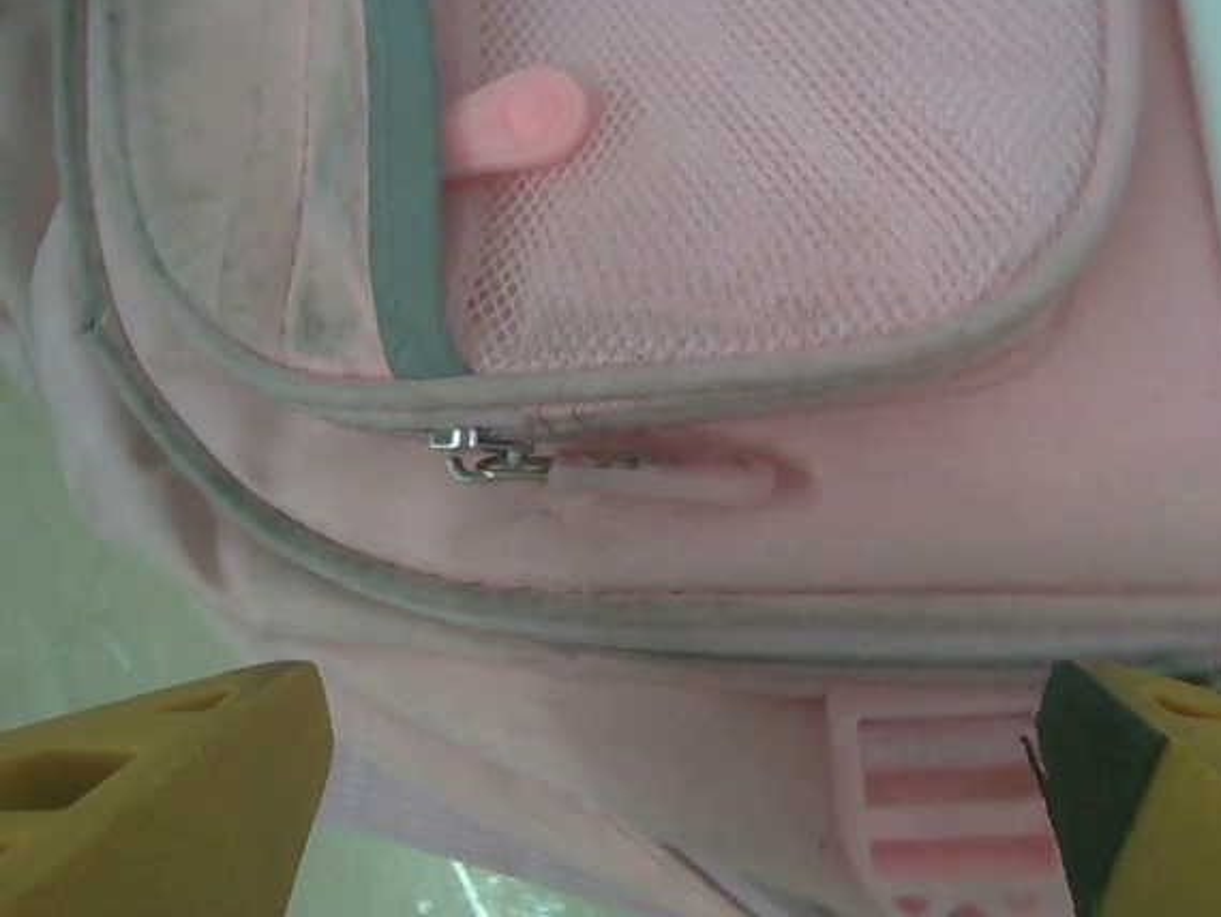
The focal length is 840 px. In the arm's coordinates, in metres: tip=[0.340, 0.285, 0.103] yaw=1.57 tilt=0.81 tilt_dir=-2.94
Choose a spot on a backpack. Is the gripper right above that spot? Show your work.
Backpack: at (654, 333)
Spot straight below the gripper: (742, 710)
Error right in the image ~ -0.006 m
Error up in the image ~ 0.050 m
Image right, in the arm's axes = (cos(yaw), sin(yaw)) = (cos(1.57), sin(1.57)) = (0.001, 1.000)
Image up, in the arm's axes = (-sin(yaw), cos(yaw)) = (-1.000, 0.001)
Move = error right * image right + error up * image up = -0.006 * (0.001, 1.000) + 0.050 * (-1.000, 0.001) = (-0.050, -0.006) m
Goal = tip + move = (0.340, 0.285) + (-0.050, -0.006) = (0.290, 0.279) m
Length of the move = sqrt((-0.050)**2 + (-0.006)**2) = 0.050 m
Lined up (within 0.02 m)? 0.050 >= 0.02, so no
